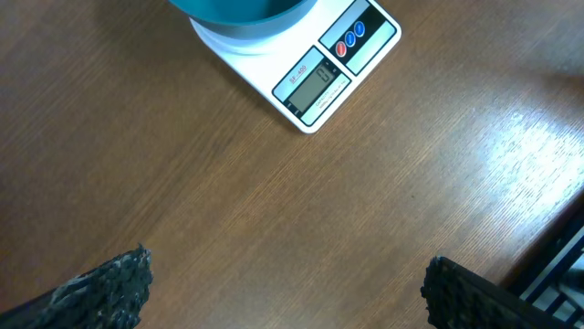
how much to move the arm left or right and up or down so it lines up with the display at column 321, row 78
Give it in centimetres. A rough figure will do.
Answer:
right by 3 and up by 2
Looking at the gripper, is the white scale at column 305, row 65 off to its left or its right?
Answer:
right
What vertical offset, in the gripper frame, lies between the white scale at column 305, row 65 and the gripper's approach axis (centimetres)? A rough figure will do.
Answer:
up by 3
